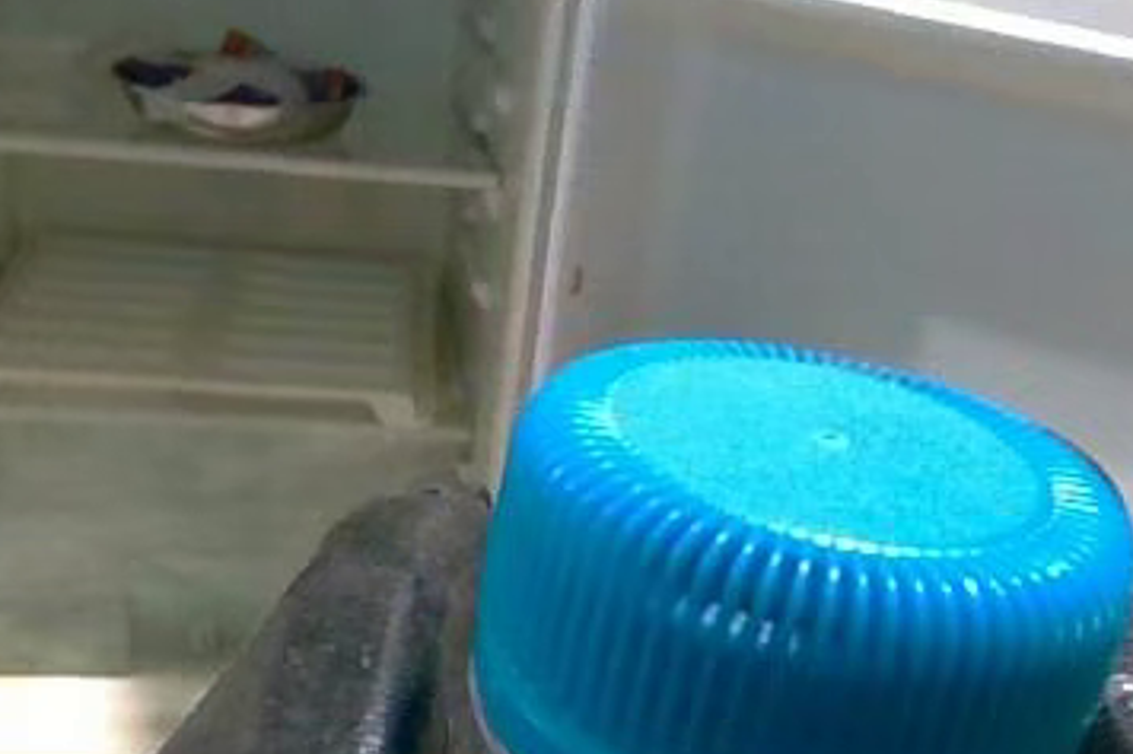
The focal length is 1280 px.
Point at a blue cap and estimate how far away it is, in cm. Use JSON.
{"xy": [803, 609], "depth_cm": 5.7}
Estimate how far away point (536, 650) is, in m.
0.06
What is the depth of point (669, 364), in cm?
7.3
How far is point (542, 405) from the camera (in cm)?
6.9
